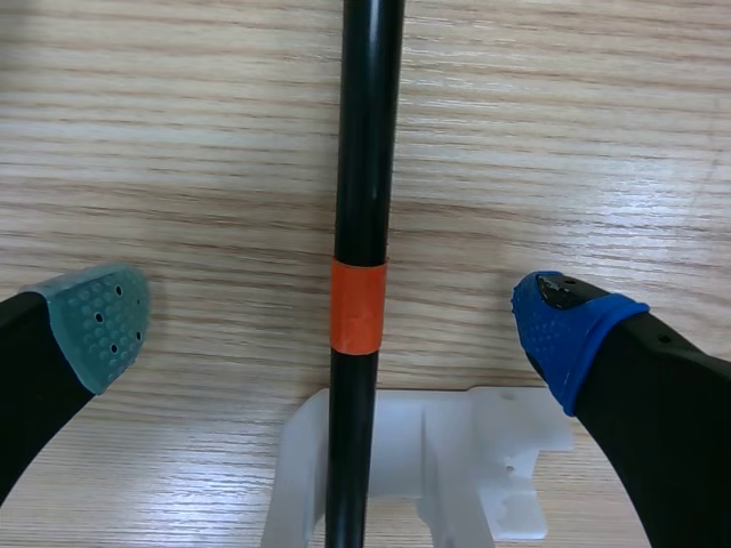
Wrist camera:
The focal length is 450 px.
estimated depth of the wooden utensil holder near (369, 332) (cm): not in the image
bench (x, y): (594, 137)
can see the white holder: 1
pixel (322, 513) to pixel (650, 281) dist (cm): 11.7
